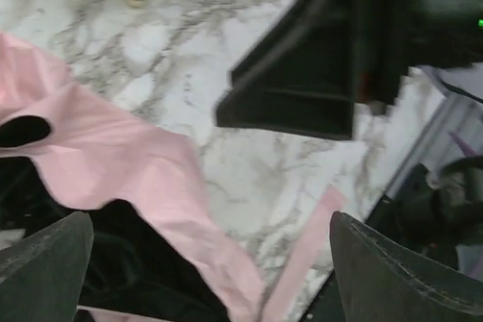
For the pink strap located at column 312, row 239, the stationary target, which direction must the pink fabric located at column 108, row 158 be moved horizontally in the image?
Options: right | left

right

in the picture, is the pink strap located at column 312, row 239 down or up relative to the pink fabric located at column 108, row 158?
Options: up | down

down

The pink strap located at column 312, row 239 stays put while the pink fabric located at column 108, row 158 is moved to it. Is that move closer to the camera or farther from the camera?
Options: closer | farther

farther

